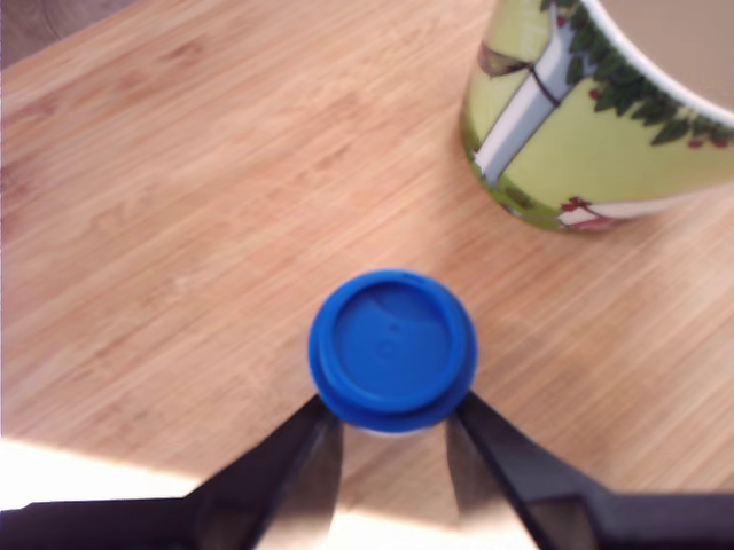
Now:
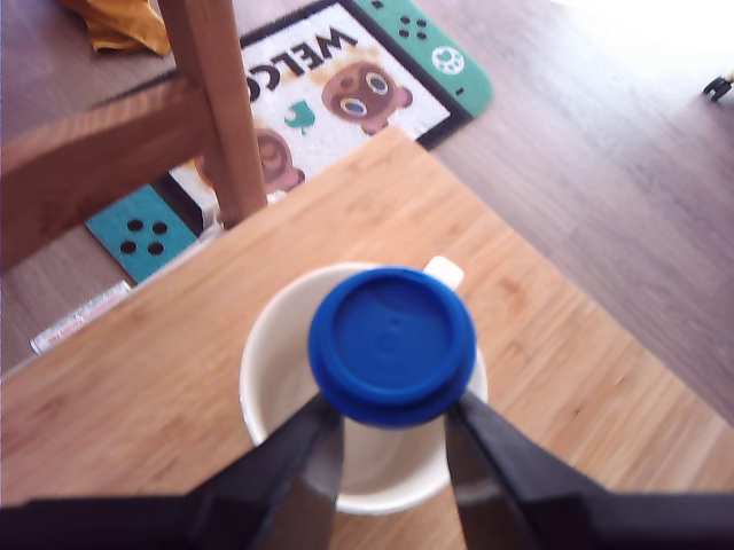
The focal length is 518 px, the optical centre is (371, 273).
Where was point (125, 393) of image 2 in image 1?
[282, 48]
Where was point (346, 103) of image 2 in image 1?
out of view
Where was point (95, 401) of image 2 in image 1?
[243, 52]
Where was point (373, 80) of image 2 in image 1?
out of view
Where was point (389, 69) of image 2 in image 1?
out of view
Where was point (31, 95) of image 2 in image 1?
out of view
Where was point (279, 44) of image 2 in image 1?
out of view
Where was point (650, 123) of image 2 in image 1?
out of view
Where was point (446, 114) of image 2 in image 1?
out of view
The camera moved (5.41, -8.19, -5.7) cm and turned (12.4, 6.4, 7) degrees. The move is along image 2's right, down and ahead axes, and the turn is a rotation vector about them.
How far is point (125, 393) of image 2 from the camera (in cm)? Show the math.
In image 1: (282, 48)
Lens distortion: small
Without the rotation = (282, 48) rotated by (-12.4, -6.4, -7) degrees = (209, 182)
Parallax in y = 182 - 393 = -211 px
Pixels from centre = 182 - 273 = -91 px
Depth = (focal length × move down - pixels from centre × move ahead) / parallax = (518 × (-8.19) - (-91) × (-5.7)) / (-211) = (-4242.42 - 518.7) / (-211) = -4761.12 / (-211) = 22.6 cm
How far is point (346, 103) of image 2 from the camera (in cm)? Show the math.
In image 1: out of view, so can't triangulate
Depth by eye ≈ 111.7 cm
